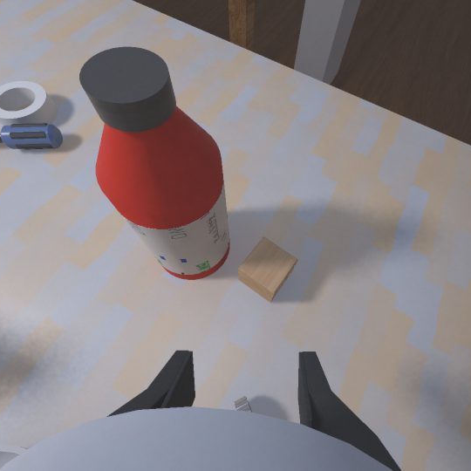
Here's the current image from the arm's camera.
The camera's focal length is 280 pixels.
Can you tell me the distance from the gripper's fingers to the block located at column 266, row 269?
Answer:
About 11.5 centimetres
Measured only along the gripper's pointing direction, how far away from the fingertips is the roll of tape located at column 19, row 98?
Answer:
About 22.0 centimetres
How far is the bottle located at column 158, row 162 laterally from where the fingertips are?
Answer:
4.0 centimetres to the left
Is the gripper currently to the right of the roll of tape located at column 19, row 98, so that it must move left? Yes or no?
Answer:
Yes
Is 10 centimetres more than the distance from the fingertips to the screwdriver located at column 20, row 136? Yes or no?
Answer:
No
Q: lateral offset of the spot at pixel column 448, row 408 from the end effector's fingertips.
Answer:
13.9 centimetres to the right
